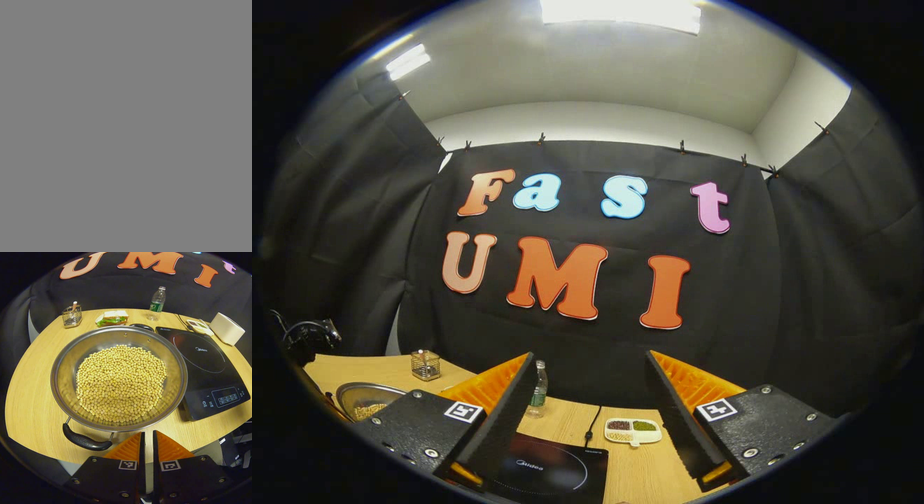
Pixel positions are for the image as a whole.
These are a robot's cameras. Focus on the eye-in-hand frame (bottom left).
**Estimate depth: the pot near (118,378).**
24.4 centimeters

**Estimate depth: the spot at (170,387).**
21.0 centimeters

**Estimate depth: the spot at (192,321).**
53.0 centimeters

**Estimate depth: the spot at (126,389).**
22.9 centimeters

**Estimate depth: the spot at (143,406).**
20.5 centimeters

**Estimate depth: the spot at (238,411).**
19.5 centimeters

